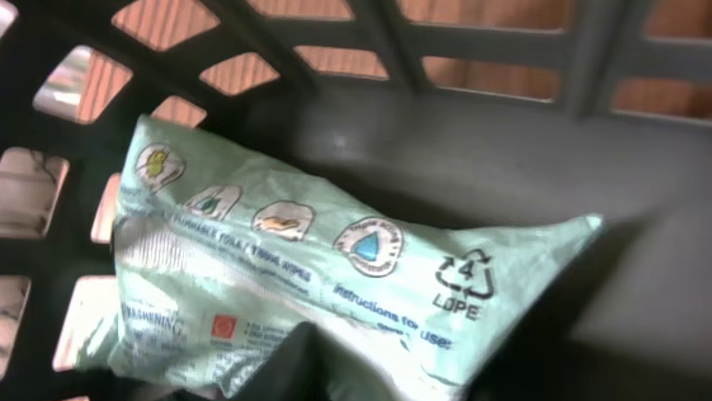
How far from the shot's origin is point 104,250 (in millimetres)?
108

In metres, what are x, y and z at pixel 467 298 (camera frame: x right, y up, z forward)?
(0.020, -0.017, 0.071)

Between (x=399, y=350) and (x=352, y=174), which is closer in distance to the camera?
(x=399, y=350)

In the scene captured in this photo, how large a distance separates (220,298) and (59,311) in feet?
0.147

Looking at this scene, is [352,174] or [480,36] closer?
[480,36]

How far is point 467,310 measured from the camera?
0.071m

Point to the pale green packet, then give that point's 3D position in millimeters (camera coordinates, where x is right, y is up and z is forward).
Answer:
(347, 259), at (-2, -11, 80)

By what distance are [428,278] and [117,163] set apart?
0.080 metres

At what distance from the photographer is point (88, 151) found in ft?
0.318

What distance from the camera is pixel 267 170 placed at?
98mm

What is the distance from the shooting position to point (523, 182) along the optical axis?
0.312 ft

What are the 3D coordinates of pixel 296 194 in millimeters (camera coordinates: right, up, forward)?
(-13, 1, 92)

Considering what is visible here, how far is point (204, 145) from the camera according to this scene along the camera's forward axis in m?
0.099

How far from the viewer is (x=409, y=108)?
0.103 metres

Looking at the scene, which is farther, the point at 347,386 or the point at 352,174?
the point at 352,174

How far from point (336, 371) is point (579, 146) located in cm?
7.1

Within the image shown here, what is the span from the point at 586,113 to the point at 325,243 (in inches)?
2.38

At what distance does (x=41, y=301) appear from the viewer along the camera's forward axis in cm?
9.9
